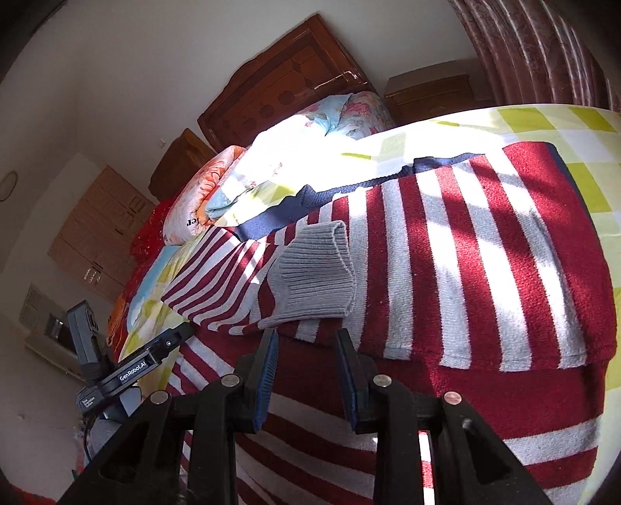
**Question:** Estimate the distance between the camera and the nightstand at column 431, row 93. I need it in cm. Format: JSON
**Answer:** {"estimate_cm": 78.1}

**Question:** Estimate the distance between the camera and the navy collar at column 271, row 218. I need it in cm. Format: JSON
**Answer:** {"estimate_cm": 31.0}

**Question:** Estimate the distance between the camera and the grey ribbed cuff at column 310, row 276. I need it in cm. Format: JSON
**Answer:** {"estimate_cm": 16.7}

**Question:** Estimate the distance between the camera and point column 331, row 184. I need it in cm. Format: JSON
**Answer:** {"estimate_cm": 26.7}

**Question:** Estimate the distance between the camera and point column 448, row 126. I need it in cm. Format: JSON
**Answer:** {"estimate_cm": 19.3}

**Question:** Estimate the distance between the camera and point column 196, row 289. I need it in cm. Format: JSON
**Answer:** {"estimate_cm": 29.0}

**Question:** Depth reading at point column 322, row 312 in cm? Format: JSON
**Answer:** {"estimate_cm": 15.5}

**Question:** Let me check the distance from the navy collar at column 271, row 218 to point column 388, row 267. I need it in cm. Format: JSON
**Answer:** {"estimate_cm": 20.3}

